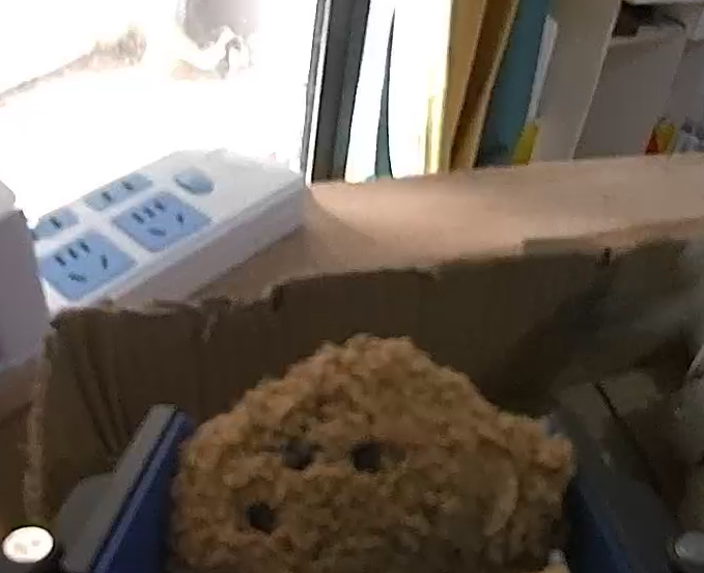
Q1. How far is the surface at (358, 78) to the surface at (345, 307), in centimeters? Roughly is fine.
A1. It comes to 111 cm.

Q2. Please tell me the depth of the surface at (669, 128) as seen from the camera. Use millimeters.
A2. Its depth is about 1715 mm.

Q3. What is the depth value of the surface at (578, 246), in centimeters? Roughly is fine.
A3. The camera is 21 cm from the surface at (578, 246).

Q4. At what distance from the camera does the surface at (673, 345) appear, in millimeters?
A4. The surface at (673, 345) sits about 258 mm away.

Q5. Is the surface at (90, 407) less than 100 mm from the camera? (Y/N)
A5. N.

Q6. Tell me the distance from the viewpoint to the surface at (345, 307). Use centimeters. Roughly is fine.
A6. Its depth is about 19 cm.

